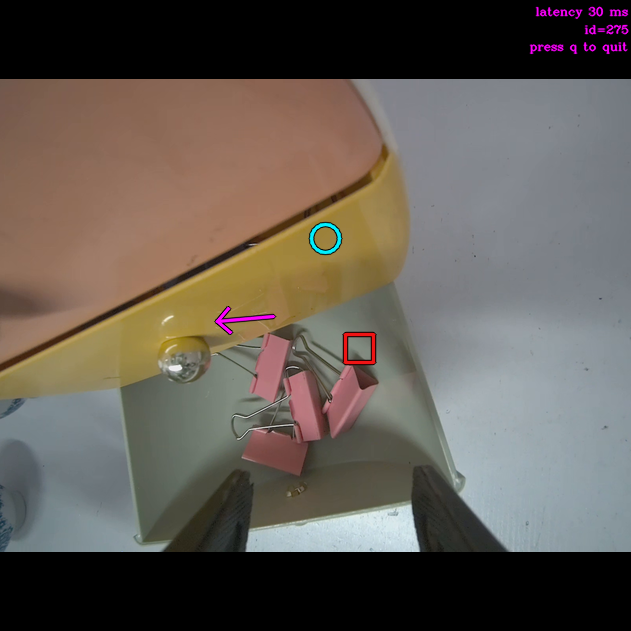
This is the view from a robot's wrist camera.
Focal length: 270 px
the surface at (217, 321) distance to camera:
11 cm
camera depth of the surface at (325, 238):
7 cm
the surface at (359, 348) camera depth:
23 cm
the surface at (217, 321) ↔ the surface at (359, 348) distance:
15 cm
